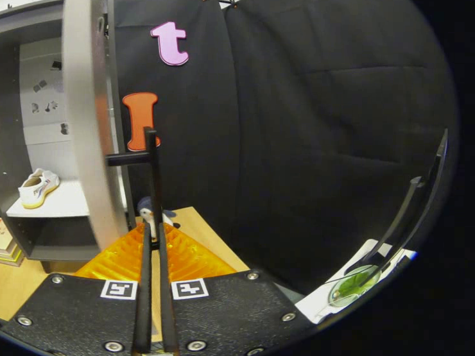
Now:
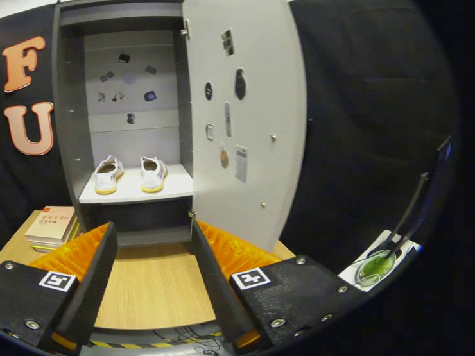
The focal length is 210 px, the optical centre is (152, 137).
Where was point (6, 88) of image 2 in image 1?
out of view
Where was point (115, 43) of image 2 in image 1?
[48, 50]
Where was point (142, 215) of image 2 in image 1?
[81, 229]
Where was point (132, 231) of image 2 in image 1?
[71, 246]
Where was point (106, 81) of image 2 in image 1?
[39, 91]
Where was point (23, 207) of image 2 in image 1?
out of view
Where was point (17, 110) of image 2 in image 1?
out of view
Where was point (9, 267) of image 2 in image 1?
on the gripper
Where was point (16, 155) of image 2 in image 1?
out of view
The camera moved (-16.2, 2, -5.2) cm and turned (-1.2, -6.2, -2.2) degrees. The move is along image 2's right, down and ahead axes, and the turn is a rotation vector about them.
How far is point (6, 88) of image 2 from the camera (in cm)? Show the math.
In image 1: out of view, so can't triangulate
Depth ≈ 87.3 cm
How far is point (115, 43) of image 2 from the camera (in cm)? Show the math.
In image 1: (48, 50)
Lens distortion: too large to triangulate
Depth ≈ 77.6 cm
